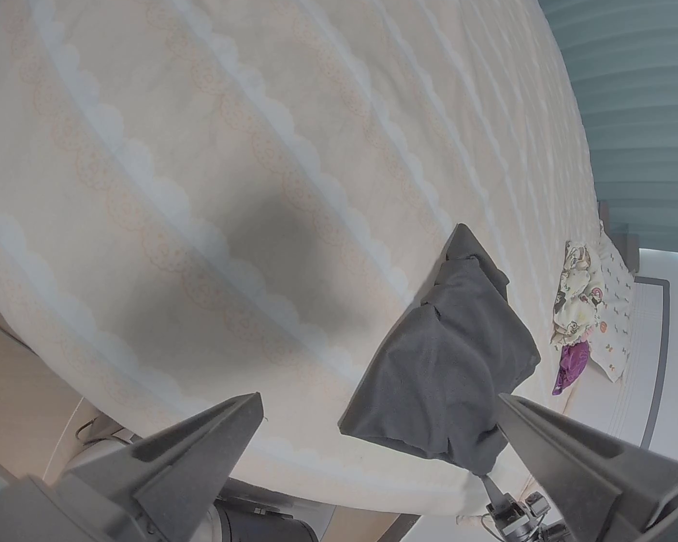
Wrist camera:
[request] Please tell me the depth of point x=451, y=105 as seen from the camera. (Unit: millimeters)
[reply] 209 mm
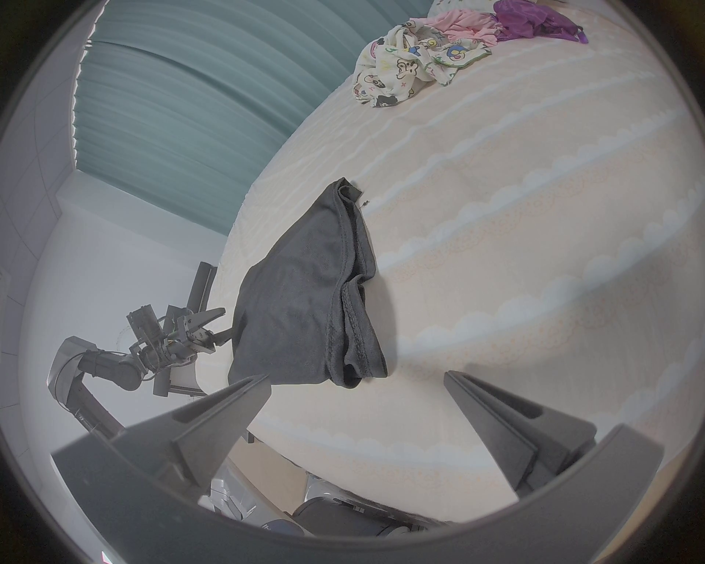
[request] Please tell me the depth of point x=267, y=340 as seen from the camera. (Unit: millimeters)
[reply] 241 mm
